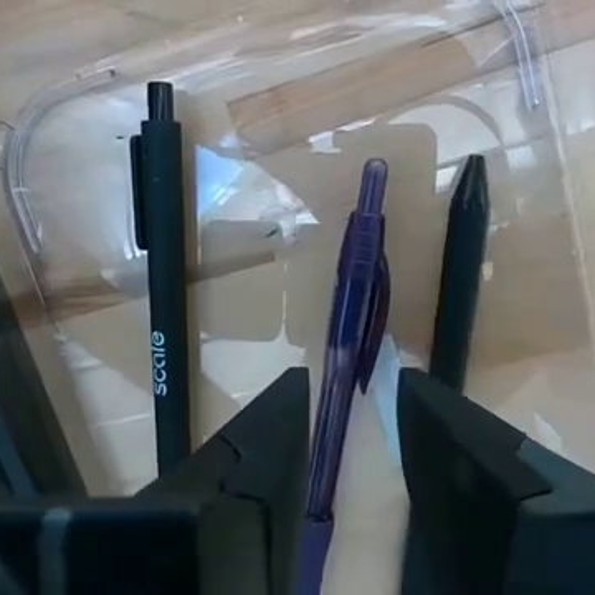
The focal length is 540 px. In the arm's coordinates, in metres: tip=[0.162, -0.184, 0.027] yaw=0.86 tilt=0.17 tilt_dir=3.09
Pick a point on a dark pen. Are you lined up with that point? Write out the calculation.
Dark pen: pixel (359, 306)
Spot straight below the gripper: (364, 349)
Gap right in the picture ≈ -0.001 m
Gap up in the picture ≈ 0.011 m
Picture right, in the arm's axes = (cos(yaw), sin(yaw)) = (cos(0.86), sin(0.86)) = (0.652, 0.758)
Picture up, in the arm's axes = (-sin(yaw), cos(yaw)) = (-0.758, 0.652)
Move = gap right × picture right + gap up × picture up = -0.001 × (0.652, 0.758) + 0.011 × (-0.758, 0.652) = (-0.009, 0.006) m
Target = tip + move = (0.162, -0.184) + (-0.009, 0.006) = (0.153, -0.178) m
Distance to move = √((-0.009)² + 0.006²) = 0.011 m
Lined up (within 0.02 m)? 0.011 < 0.02, so yes
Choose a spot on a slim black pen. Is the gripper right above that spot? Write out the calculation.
Slim black pen: pixel (468, 207)
Spot straight below the gripper: (364, 349)
Gap right in the picture ≈ 0.025 m
Gap up in the picture ≈ 0.036 m
Picture right, in the arm's axes = (cos(yaw), sin(yaw)) = (cos(0.86), sin(0.86)) = (0.652, 0.758)
Picture up, in the arm's axes = (-sin(yaw), cos(yaw)) = (-0.758, 0.652)
Move = gap right × picture right + gap up × picture up = 0.025 × (0.652, 0.758) + 0.036 × (-0.758, 0.652) = (-0.011, 0.042) m
Target = tip + move = (0.162, -0.184) + (-0.011, 0.042) = (0.151, -0.142) m
Distance to move = √((-0.011)² + 0.042²) = 0.043 m
Lined up (within 0.02 m)? 0.043 ≥ 0.02, so no
